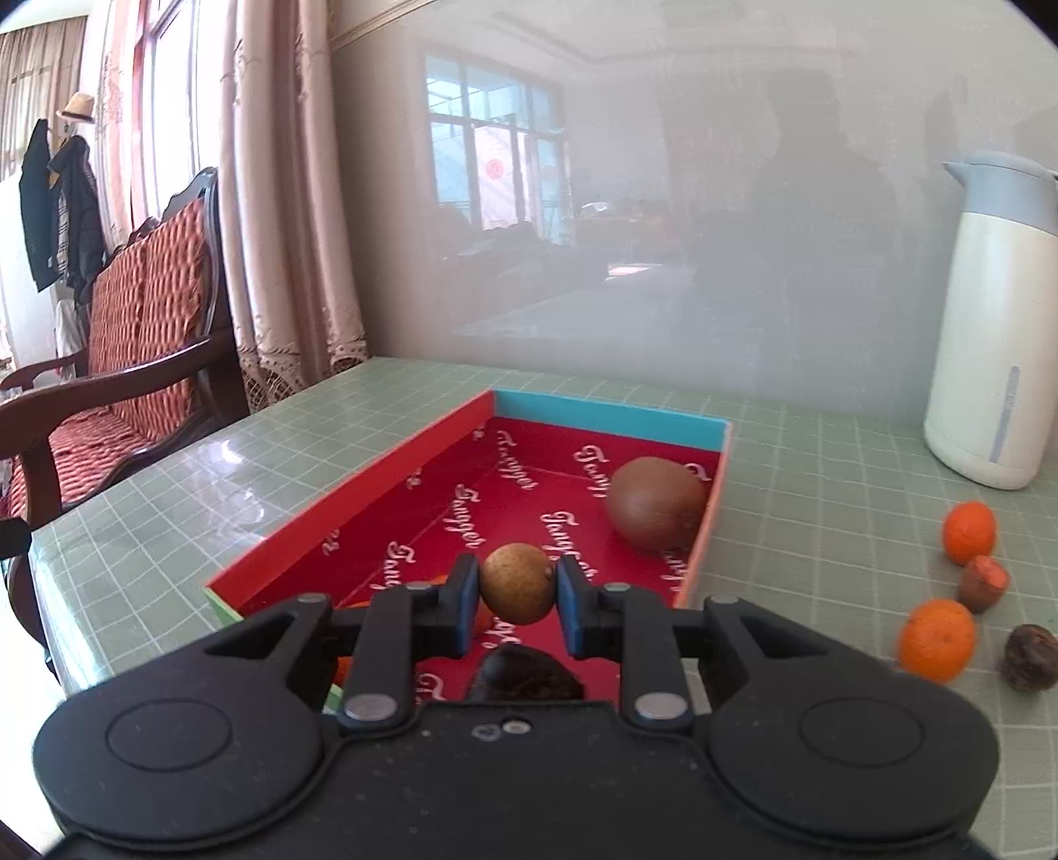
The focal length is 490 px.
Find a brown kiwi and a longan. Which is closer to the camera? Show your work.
Brown kiwi: at (655, 503), depth ≈ 23.9 cm
Longan: at (516, 591), depth ≈ 11.8 cm
Depths: 11.8 < 23.9
Closer to the camera: longan
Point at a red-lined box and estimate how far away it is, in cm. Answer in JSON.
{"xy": [371, 493], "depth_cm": 24.9}
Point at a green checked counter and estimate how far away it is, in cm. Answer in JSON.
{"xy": [827, 490], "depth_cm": 29.2}
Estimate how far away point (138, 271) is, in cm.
93.9
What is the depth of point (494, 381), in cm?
53.1
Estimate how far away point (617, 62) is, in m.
0.392
